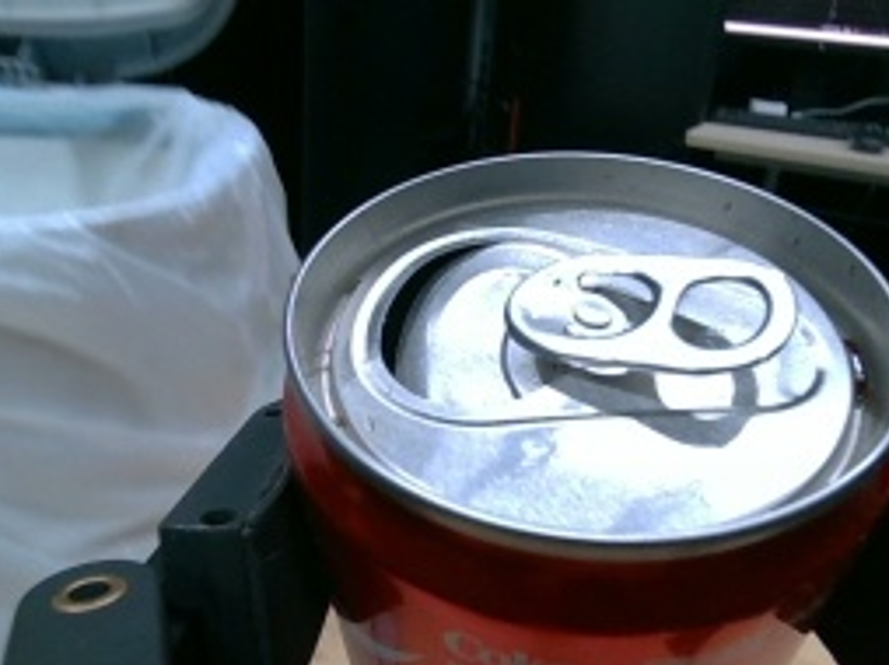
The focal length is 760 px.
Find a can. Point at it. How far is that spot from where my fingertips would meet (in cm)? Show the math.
Where the fingertips would meet: at (555, 464), depth: about 11.2 cm
Can: at (603, 348), depth: about 7.9 cm
Forward = object depth - fingertip depth = 7.9 - 11.2 = -3.3 cm
Right of the fingertips: about 0.2 cm
Down from the fingertips: about -1.4 cm
Total distance = sqrt(forward^2 + right^2 + down^2) = sqrt((-3.3)^2 + 0.2^2 + (-1.4)^2) = 3.6 cm
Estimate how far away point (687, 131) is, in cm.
141.6
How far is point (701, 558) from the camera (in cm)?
6.4
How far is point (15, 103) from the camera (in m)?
0.285
